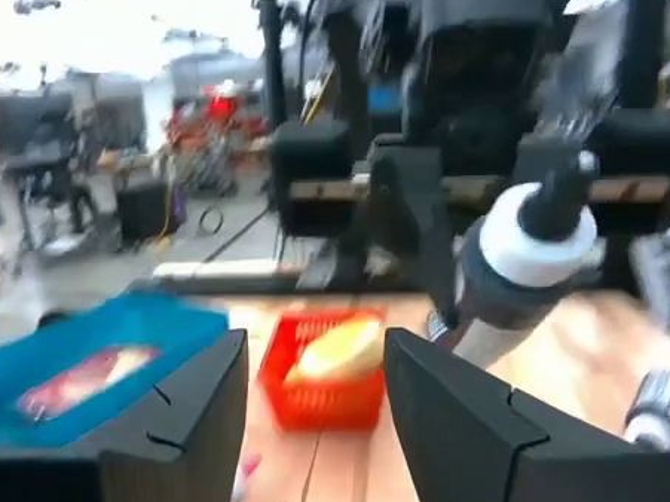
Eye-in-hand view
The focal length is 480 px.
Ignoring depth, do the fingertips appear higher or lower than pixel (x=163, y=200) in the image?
Lower
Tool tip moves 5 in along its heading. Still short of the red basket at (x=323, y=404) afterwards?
Yep
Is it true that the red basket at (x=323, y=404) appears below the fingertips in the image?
Yep
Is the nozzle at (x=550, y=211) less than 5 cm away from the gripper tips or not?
Nope
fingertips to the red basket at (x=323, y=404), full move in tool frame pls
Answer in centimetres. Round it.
Right: 3 cm / down: 20 cm / forward: 25 cm
